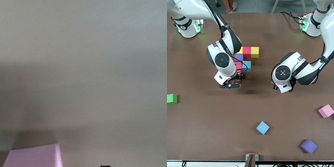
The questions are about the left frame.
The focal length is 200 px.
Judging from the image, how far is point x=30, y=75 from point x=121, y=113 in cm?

11.8 cm

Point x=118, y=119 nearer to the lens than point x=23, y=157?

nope

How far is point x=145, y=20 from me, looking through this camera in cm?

23.7 cm

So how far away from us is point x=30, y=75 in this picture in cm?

23.3 cm

